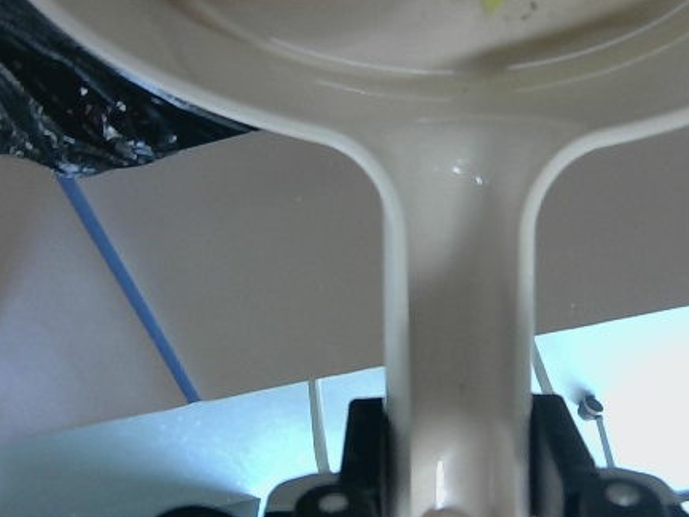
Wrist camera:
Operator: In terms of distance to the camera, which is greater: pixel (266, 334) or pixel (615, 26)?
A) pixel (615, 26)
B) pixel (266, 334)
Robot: B)
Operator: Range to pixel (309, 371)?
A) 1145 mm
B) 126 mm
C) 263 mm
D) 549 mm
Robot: D)
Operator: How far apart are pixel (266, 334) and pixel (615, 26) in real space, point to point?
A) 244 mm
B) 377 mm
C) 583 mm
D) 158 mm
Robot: B)
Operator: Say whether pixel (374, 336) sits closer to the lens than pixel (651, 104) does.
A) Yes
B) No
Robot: B)
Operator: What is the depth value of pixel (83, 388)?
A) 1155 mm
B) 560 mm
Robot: B)
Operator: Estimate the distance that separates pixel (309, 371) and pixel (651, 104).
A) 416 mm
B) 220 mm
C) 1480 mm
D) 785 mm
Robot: A)
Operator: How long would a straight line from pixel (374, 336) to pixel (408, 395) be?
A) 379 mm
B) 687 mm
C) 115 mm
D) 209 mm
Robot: A)
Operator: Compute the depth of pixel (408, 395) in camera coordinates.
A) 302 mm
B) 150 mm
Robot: B)
